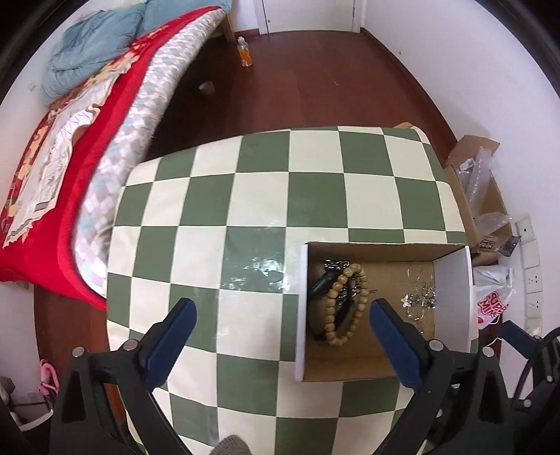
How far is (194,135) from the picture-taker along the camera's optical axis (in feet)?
3.003

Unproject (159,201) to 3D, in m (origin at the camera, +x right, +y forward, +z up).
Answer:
(-0.190, 0.292, 0.056)

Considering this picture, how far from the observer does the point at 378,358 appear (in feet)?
0.640

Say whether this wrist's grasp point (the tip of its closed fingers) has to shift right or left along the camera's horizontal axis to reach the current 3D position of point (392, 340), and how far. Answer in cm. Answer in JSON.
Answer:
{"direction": "right", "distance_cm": 5.2}

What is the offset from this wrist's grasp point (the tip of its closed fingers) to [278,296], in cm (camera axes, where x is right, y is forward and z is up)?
(-0.3, 10.7, -3.3)

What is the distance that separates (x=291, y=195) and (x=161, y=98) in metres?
0.520

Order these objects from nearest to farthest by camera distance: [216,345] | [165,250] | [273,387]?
1. [273,387]
2. [216,345]
3. [165,250]

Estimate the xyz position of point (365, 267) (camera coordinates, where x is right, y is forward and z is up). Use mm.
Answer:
(99, 236, -35)

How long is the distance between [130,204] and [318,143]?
0.324 m

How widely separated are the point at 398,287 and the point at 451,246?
0.082 meters

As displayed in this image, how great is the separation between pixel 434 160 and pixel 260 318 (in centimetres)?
35.4

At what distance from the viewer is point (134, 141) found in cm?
37.2

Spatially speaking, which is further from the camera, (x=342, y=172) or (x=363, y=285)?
(x=342, y=172)

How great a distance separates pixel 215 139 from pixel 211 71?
755 mm

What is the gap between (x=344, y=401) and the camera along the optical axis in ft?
0.628

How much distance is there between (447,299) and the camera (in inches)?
7.33

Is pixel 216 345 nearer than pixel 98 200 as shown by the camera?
Yes

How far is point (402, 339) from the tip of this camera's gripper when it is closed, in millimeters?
77

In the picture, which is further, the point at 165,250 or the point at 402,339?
the point at 165,250

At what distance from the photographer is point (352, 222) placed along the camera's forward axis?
254mm

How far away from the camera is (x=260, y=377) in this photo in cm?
21.1

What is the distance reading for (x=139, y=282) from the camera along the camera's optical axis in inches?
10.13

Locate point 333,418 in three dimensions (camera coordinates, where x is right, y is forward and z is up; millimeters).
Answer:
(62, 185, -218)

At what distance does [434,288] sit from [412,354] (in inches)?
8.23

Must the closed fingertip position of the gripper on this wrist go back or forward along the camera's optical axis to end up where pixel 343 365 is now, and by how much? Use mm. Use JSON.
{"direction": "forward", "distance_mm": 50}

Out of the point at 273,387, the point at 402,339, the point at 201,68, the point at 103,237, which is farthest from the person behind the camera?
the point at 201,68

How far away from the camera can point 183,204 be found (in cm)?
28.5
